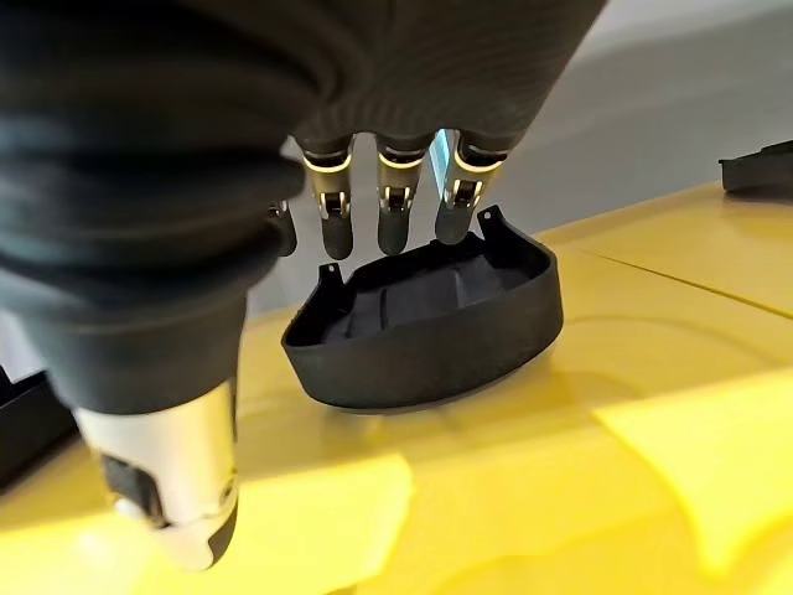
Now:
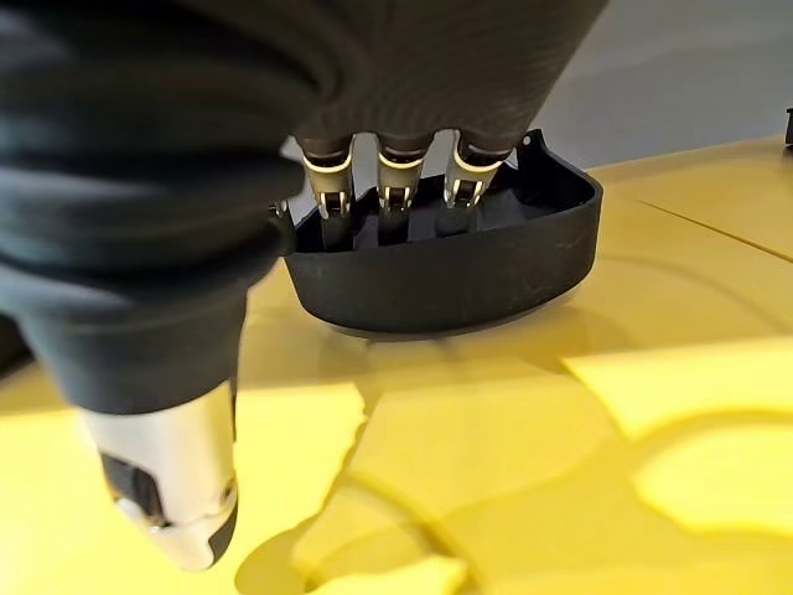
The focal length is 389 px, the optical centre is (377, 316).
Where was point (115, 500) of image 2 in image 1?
on the gripper
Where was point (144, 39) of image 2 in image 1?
on the gripper
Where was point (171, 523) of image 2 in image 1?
on the gripper
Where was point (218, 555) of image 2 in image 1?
on the gripper
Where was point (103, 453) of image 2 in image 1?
on the gripper
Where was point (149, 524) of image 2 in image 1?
on the gripper
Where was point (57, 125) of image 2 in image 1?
on the gripper
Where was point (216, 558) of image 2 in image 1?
on the gripper
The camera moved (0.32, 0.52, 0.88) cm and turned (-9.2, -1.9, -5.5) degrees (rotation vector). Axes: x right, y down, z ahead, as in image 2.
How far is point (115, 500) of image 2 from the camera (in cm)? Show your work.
Match in image 1: it moves with the camera, so can't triangulate
Depth ≈ 7.1 cm
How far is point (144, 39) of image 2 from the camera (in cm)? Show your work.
Match in image 1: it moves with the camera, so can't triangulate
Depth ≈ 3.8 cm
